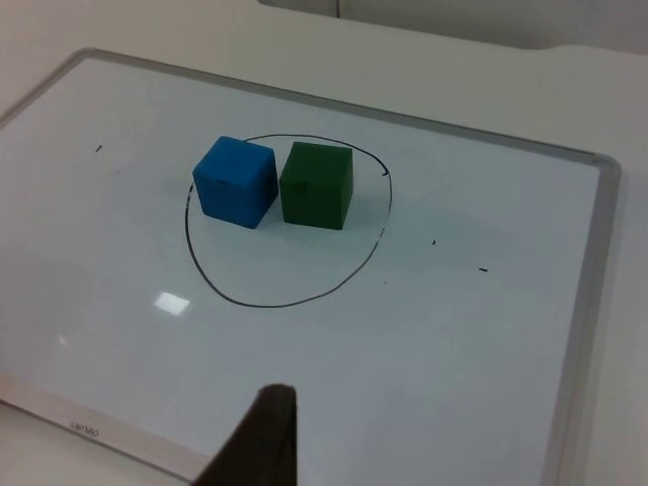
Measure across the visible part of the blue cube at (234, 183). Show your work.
Real span ≈ 6.8 cm
Edges: (223, 220), (248, 142)
Span in the image = sqrt((248 - 223)^2 + (220 - 142)^2) = 82 px
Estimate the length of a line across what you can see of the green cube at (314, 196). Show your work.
Real span ≈ 6.5 cm
Edges: (311, 225), (321, 144)
Span in the image = sqrt((321 - 311)^2 + (225 - 144)^2) = 82 px
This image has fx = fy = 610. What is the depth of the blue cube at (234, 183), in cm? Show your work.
Distance from the camera = focal length * real span / span in the image = 610 * 6.8 / 82 = 50.6 cm
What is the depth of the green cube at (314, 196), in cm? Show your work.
Distance from the camera = focal length * real span / span in the image = 610 * 6.5 / 82 = 48.4 cm
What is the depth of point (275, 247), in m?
0.501
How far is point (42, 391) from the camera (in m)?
0.423
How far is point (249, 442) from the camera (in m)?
0.093
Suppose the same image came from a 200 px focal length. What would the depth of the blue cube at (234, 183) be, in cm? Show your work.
Distance from the camera = focal length * real span / span in the image = 200 * 6.8 / 82 = 16.6 cm
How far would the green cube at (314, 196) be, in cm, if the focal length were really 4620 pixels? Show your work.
Distance from the camera = focal length * real span / span in the image = 4620 * 6.5 / 82 = 366.2 cm
